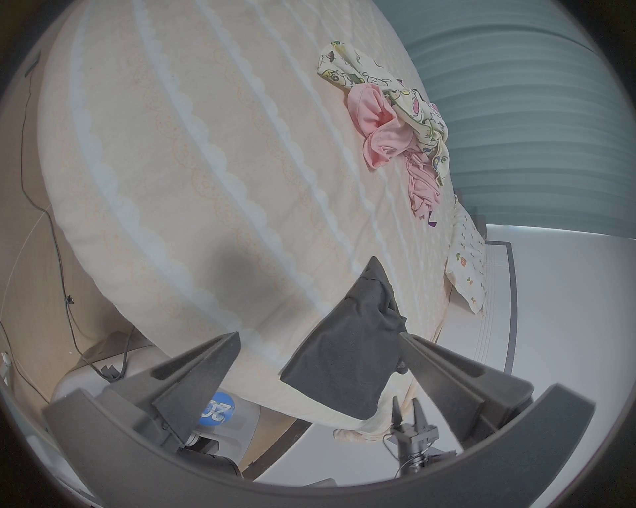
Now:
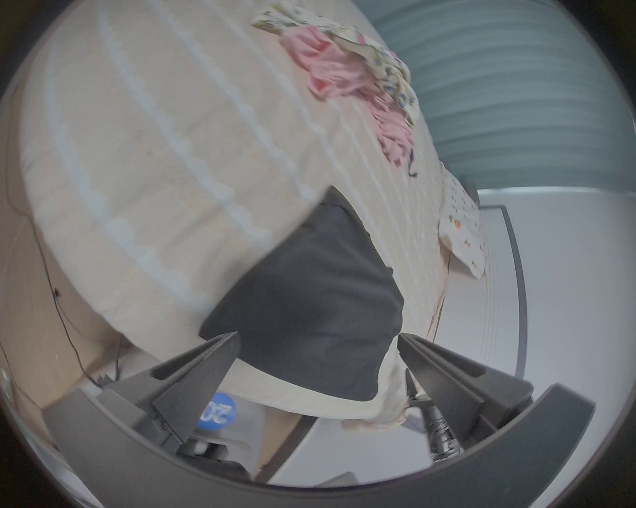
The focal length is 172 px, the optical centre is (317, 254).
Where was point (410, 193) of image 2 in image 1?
[427, 240]
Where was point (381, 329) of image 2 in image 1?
[390, 364]
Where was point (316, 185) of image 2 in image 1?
[363, 258]
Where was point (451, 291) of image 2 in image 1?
[449, 322]
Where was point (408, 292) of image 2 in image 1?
[412, 329]
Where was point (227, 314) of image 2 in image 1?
[303, 368]
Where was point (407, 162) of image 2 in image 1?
[428, 212]
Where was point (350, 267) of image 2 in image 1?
[380, 328]
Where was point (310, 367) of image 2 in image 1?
[342, 395]
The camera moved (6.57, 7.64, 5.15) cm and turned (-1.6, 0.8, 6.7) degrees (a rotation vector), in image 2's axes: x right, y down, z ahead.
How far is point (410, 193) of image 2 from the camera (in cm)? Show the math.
In image 1: (427, 240)
Lens distortion: too large to triangulate
Estimated depth ≈ 43.8 cm
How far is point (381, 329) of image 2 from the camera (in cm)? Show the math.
In image 1: (390, 364)
Lens distortion: too large to triangulate
Estimated depth ≈ 24.4 cm
